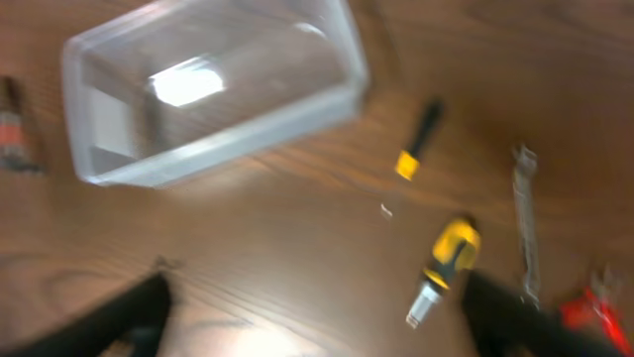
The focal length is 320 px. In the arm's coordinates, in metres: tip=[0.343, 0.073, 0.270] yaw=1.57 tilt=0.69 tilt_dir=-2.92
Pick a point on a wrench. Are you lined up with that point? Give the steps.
Wrench: pixel (525, 172)
Spot straight below the gripper: (358, 266)
Offset right in the picture ≈ 0.185 m
Offset up in the picture ≈ 0.101 m
Picture right, in the arm's axes = (cos(yaw), sin(yaw)) = (cos(1.57), sin(1.57)) = (0.001, 1.000)
Picture up, in the arm's axes = (-sin(yaw), cos(yaw)) = (-1.000, 0.001)
Move = offset right · picture right + offset up · picture up = 0.185 · (0.001, 1.000) + 0.101 · (-1.000, 0.001) = (-0.101, 0.185) m
New position = tip + move = (0.343, 0.073) + (-0.101, 0.185) = (0.242, 0.258) m
Distance to move = √((-0.101)² + 0.185²) = 0.211 m
Lined up (within 0.02 m)? 0.211 ≥ 0.02, so no
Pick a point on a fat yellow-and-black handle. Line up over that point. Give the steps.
Fat yellow-and-black handle: pixel (457, 247)
Spot straight below the gripper: (358, 266)
Offset right in the picture ≈ 0.101 m
Offset up in the picture ≈ 0.020 m
Picture right, in the arm's axes = (cos(yaw), sin(yaw)) = (cos(1.57), sin(1.57)) = (0.001, 1.000)
Picture up, in the arm's axes = (-sin(yaw), cos(yaw)) = (-1.000, 0.001)
Move = offset right · picture right + offset up · picture up = 0.101 · (0.001, 1.000) + 0.020 · (-1.000, 0.001) = (-0.020, 0.101) m
New position = tip + move = (0.343, 0.073) + (-0.020, 0.101) = (0.323, 0.174) m
Distance to move = √((-0.020)² + 0.101²) = 0.103 m
Already lined up (within 0.02 m)? 0.103 ≥ 0.02, so no
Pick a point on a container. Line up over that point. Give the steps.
Container: pixel (205, 78)
Spot straight below the gripper: (358, 266)
Offset right in the picture ≈ -0.207 m
Offset up in the picture ≈ 0.252 m
Picture right, in the arm's axes = (cos(yaw), sin(yaw)) = (cos(1.57), sin(1.57)) = (0.001, 1.000)
Picture up, in the arm's axes = (-sin(yaw), cos(yaw)) = (-1.000, 0.001)
Move = offset right · picture right + offset up · picture up = -0.207 · (0.001, 1.000) + 0.252 · (-1.000, 0.001) = (-0.252, -0.207) m
New position = tip + move = (0.343, 0.073) + (-0.252, -0.207) = (0.091, -0.134) m
Distance to move = √((-0.252)² + (-0.207)²) = 0.326 m
Already lined up (within 0.02 m)? 0.326 ≥ 0.02, so no
